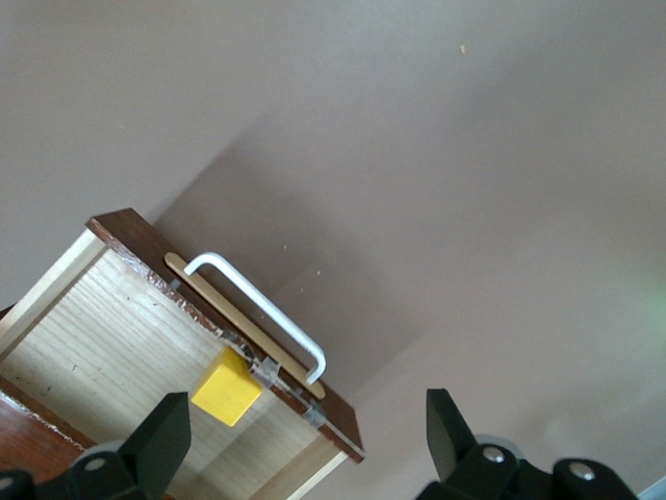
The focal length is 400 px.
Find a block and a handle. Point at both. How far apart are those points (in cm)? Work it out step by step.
Block: at (227, 388), depth ≈ 37.5 cm
Handle: at (267, 305), depth ≈ 38.2 cm
Offset across the image ≈ 8.5 cm
Depth offset = 38.2 - 37.5 = 0.7 cm
Straight-line distance = sqrt(offset across the image^2 + depth offset^2) = sqrt(8.5^2 + 0.7^2) = 8.5 cm
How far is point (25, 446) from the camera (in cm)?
37.9
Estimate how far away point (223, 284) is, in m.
0.525
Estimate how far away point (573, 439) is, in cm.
61.1
